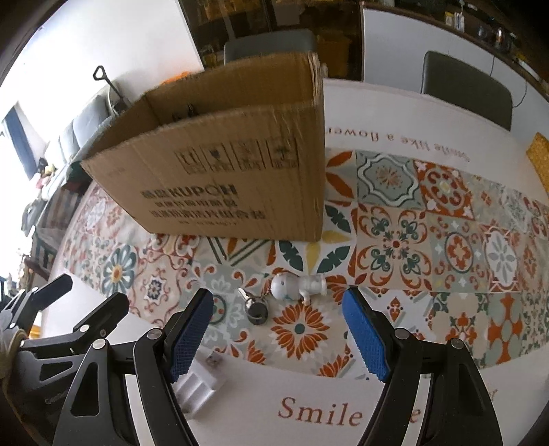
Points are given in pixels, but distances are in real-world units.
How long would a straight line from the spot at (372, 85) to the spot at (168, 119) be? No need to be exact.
Approximately 46 cm

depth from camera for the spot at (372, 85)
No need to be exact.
Approximately 38 cm

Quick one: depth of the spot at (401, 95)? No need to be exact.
Approximately 35 cm

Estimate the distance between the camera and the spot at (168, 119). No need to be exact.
Approximately 24 cm

